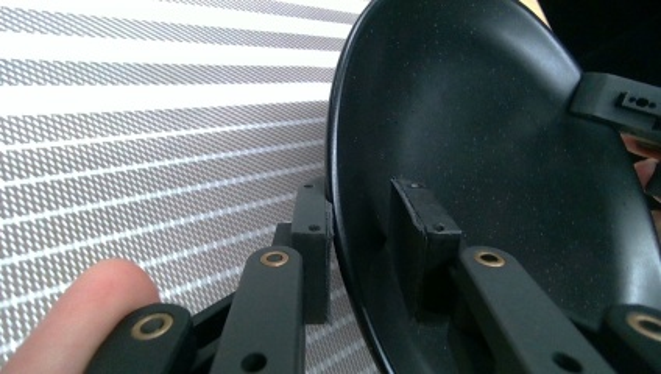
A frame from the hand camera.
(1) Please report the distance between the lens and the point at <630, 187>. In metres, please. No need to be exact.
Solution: 0.19 metres
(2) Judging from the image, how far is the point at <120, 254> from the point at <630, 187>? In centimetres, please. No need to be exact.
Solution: 26 centimetres
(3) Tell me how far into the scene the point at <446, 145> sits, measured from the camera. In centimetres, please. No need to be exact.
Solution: 17 centimetres
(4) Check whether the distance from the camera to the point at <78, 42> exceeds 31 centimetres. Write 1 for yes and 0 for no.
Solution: 0
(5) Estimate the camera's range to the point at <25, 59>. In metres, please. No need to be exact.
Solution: 0.13 metres
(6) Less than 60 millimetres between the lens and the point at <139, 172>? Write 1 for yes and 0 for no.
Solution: 0
